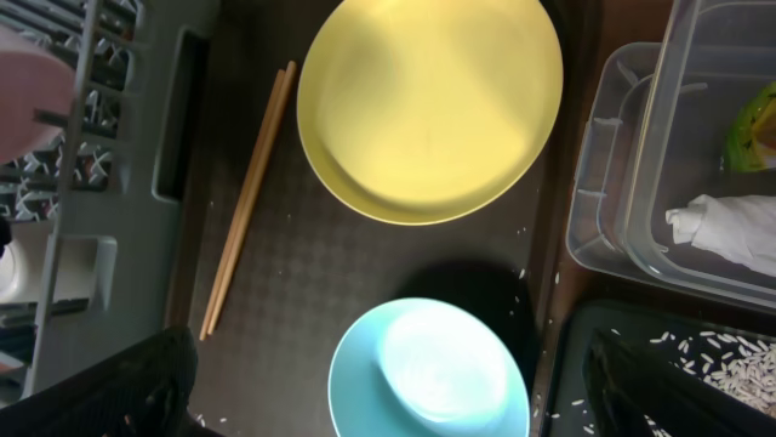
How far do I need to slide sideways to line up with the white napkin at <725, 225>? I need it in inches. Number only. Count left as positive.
-7

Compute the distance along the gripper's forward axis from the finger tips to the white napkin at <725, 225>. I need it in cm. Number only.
11

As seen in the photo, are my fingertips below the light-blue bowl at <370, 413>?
no

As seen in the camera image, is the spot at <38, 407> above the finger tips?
no

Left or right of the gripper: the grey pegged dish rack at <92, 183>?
left

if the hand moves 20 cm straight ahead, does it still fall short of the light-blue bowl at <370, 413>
no

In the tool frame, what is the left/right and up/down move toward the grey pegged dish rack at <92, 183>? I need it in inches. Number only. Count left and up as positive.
9, -1

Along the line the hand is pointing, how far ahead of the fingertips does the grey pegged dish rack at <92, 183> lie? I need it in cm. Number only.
20

